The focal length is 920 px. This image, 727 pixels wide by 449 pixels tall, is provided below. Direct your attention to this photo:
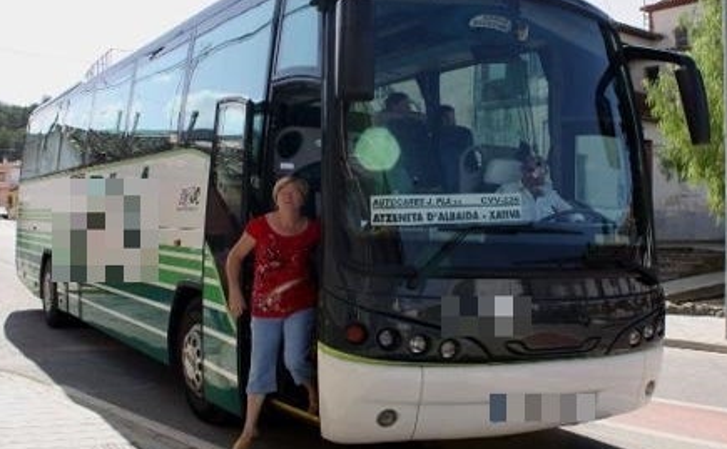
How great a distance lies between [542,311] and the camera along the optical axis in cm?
489

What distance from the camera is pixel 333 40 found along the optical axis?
4.89 m

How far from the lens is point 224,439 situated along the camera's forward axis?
6.42 meters

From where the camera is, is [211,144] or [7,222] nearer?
[211,144]

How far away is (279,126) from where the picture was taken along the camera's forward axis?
18.1ft

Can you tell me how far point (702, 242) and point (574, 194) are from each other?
2189 cm

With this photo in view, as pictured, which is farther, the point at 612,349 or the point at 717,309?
the point at 717,309

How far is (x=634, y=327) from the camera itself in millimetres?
5298

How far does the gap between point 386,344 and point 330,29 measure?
1725 millimetres

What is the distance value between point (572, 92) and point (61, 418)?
422 cm

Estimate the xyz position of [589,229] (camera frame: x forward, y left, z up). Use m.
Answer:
(5.21, -1.30, -0.03)

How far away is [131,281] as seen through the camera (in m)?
8.23

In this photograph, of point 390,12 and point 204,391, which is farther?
point 204,391

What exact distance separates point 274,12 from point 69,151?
668cm

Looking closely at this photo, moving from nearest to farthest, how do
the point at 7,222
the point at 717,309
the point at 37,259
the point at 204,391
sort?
the point at 204,391, the point at 37,259, the point at 717,309, the point at 7,222

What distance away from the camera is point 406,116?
5046mm

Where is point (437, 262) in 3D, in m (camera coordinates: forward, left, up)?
(4.79, -0.39, -0.20)

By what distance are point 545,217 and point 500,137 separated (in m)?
0.53

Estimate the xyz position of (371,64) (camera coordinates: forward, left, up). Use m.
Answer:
(4.57, -0.04, 0.80)

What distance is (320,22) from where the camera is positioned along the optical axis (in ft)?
17.1

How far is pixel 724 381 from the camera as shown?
954 centimetres

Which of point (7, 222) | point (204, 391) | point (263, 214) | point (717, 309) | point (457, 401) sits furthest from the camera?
point (7, 222)

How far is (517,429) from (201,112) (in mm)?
3443
